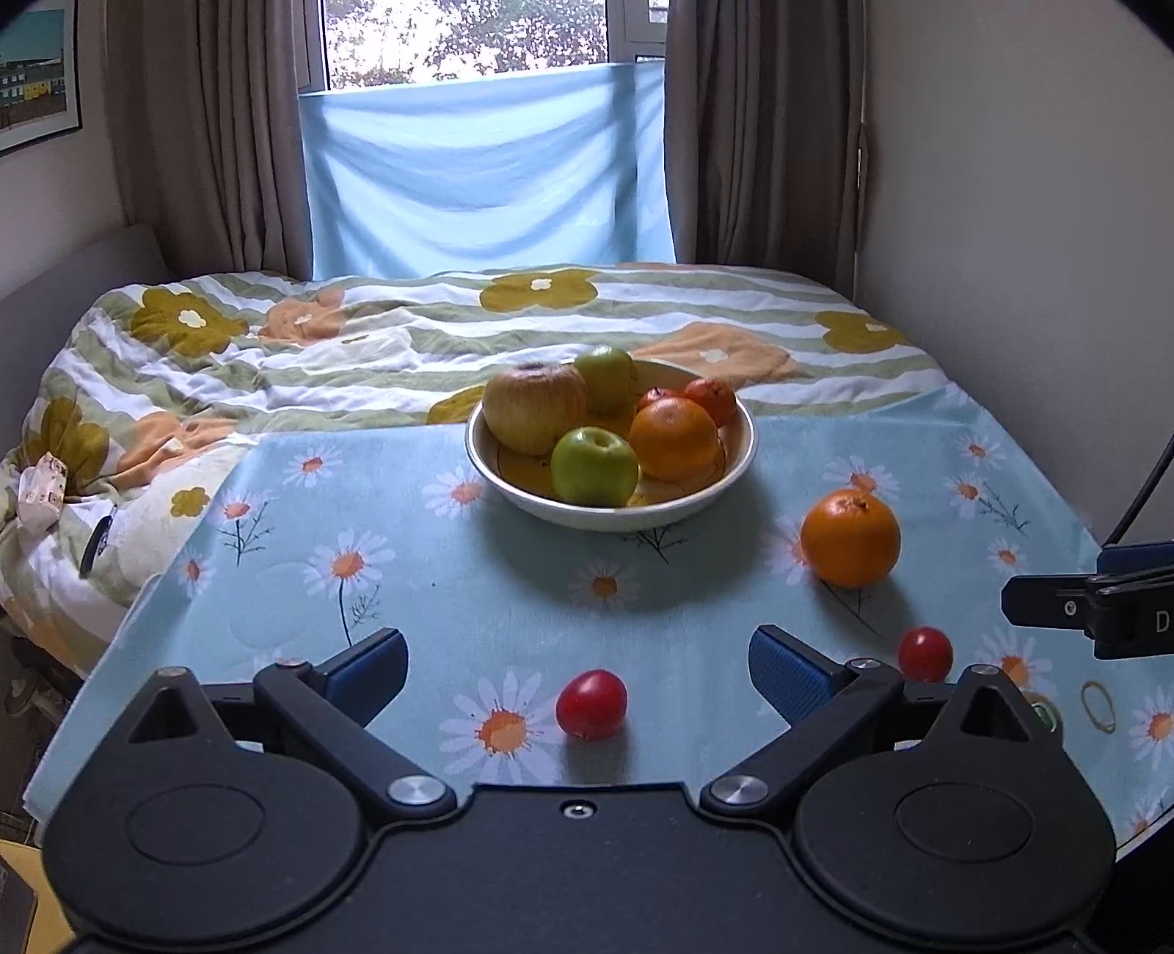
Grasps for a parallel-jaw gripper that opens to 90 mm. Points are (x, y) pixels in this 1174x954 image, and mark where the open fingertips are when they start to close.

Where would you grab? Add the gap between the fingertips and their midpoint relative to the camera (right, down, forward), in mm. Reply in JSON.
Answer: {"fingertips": [[536, 715], [649, 712]], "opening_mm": 53, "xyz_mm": [7, 95, 242]}

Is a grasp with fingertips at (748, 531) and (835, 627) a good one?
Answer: No

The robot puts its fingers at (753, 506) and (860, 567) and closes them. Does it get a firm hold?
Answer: No

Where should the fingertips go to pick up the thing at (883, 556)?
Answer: [[792, 519], [900, 580]]

